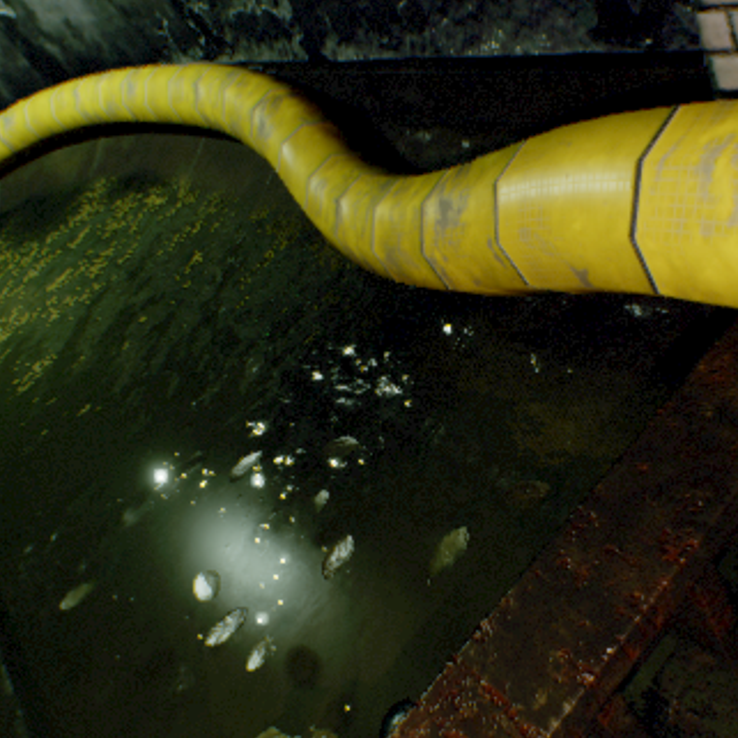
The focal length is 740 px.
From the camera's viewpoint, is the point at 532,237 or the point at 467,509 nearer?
the point at 532,237

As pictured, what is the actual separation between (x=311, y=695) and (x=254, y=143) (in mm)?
3098

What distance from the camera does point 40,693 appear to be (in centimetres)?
301

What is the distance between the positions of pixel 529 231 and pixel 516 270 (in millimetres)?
189

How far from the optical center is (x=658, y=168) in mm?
1396

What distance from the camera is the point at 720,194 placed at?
4.20ft

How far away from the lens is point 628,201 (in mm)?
1468

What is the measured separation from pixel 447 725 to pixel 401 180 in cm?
201

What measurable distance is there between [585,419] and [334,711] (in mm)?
1209

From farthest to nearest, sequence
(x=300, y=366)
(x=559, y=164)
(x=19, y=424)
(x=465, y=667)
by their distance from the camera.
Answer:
(x=19, y=424), (x=300, y=366), (x=559, y=164), (x=465, y=667)

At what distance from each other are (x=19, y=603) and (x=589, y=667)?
10.2 ft

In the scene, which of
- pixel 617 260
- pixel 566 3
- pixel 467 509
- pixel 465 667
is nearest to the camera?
pixel 465 667

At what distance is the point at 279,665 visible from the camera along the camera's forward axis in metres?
2.47

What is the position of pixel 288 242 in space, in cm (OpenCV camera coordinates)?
(-42, -69, 427)

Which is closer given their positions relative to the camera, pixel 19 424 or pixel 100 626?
pixel 100 626

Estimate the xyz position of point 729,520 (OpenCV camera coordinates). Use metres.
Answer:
(0.66, 0.28, 1.26)

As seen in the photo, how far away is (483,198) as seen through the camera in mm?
1965

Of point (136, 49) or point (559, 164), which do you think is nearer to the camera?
point (559, 164)

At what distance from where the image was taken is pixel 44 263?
22.8 ft

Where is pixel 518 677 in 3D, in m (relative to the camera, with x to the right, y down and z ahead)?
(0.26, 0.53, 1.21)

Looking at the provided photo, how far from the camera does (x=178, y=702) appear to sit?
8.51 ft

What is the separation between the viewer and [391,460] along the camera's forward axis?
2.88 meters

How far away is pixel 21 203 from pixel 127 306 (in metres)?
3.29
